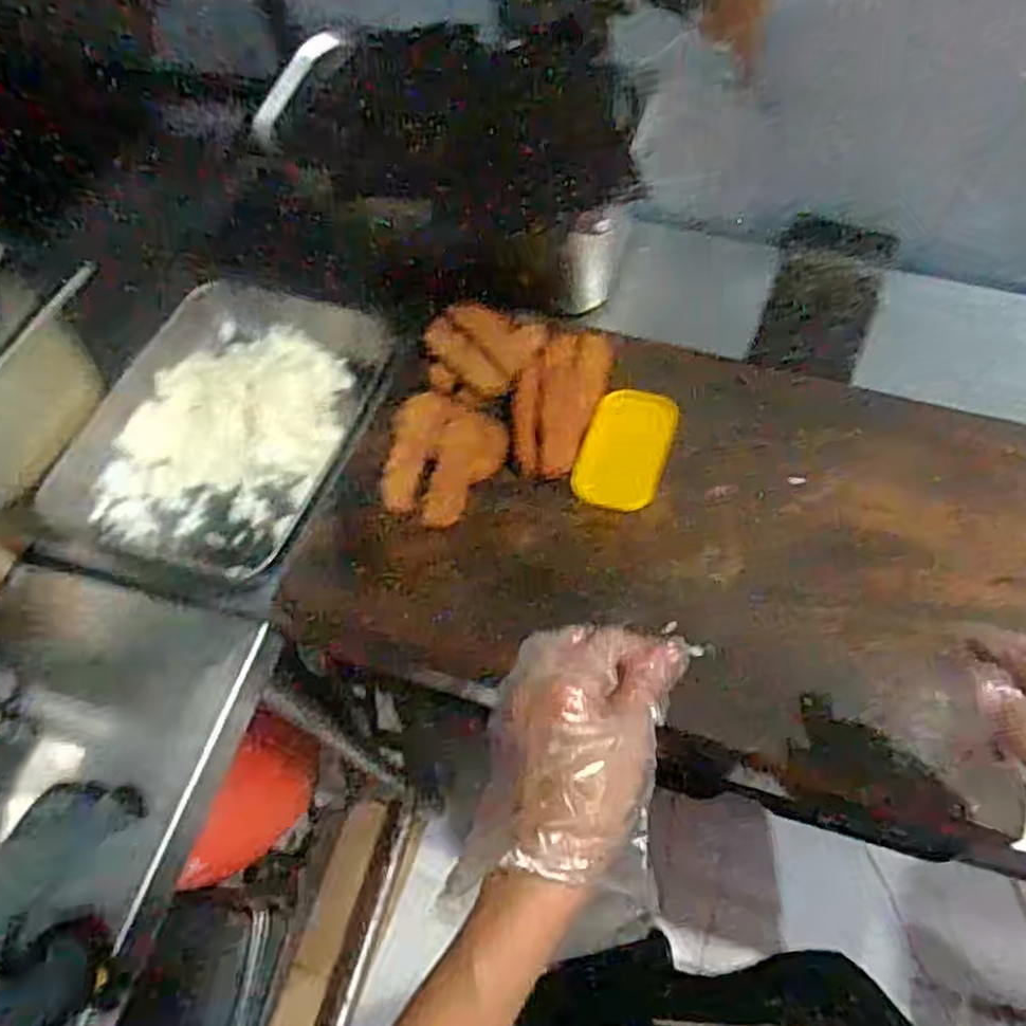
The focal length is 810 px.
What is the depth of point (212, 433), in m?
0.624
